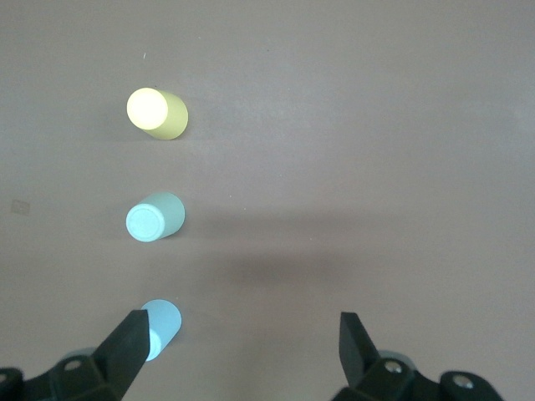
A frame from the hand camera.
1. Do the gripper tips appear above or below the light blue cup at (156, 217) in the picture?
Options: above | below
below
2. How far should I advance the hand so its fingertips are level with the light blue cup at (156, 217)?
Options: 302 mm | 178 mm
302 mm
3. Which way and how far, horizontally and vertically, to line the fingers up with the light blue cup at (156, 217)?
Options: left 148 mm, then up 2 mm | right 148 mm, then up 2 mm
left 148 mm, then up 2 mm
